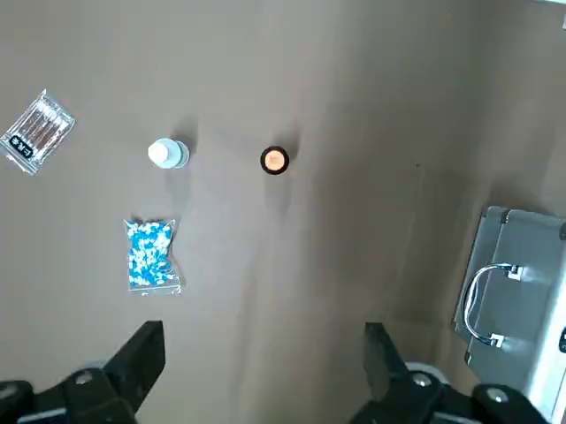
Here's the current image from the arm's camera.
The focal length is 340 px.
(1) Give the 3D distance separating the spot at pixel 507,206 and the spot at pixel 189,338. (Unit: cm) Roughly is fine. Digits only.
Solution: 63
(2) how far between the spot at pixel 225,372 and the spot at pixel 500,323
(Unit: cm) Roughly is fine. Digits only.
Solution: 47
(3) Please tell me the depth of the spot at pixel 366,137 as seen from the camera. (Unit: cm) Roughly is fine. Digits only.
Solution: 60
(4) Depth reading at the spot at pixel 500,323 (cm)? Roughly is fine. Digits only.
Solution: 46
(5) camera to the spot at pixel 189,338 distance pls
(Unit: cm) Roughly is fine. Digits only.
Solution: 64
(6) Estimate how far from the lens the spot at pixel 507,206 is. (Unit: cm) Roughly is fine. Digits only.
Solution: 62
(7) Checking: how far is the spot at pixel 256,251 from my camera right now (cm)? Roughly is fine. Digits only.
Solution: 62
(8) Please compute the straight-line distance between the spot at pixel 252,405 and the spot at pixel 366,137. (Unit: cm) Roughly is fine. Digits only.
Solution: 55
